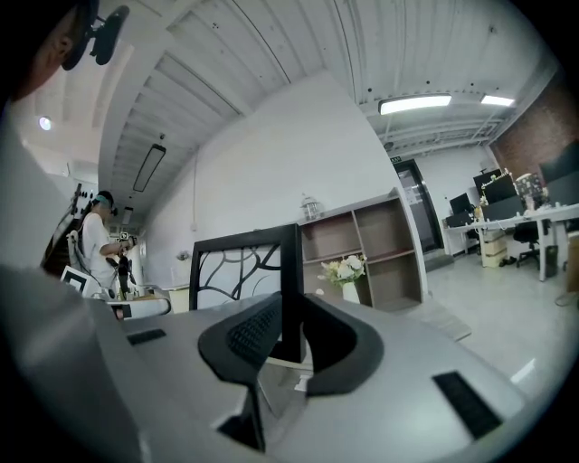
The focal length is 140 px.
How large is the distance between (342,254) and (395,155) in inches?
125.78

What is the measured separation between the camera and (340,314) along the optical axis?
0.074m

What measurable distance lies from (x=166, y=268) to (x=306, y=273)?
8.460 feet

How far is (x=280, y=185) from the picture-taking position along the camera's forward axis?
3.364 ft

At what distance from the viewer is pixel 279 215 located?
1003 mm

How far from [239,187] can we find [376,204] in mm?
1134

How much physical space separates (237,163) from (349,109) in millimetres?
1144

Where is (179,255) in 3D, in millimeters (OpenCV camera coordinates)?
(-1346, 311, 1360)

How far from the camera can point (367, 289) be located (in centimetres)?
63.0

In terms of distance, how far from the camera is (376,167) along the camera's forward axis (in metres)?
0.744

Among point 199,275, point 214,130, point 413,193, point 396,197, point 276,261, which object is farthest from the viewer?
point 413,193

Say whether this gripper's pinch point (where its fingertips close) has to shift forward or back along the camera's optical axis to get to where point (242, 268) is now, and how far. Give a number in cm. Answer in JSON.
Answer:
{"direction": "forward", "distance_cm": 2.2}

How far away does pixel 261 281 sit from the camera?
0.394 ft

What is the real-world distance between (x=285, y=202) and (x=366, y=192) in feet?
1.827

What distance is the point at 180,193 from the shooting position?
1.841 m

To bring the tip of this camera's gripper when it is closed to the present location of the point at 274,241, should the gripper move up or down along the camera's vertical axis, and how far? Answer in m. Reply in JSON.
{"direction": "up", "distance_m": 0.042}

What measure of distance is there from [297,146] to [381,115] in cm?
184.3

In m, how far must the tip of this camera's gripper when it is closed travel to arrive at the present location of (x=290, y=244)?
0.042

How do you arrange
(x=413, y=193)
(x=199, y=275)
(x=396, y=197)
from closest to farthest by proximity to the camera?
(x=199, y=275)
(x=396, y=197)
(x=413, y=193)

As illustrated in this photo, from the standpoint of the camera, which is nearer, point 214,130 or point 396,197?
point 396,197

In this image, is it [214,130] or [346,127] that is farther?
[214,130]

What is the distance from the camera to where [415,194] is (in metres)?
2.500

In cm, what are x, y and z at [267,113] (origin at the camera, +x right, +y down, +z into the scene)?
(-26.0, -124.6, 119.3)

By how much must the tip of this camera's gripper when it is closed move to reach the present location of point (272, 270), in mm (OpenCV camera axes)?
(-10, -16, 13)

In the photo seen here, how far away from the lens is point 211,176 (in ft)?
4.785

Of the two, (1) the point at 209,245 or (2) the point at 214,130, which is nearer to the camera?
(1) the point at 209,245

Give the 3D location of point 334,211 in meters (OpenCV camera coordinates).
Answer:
(0.262, -0.114, 0.816)
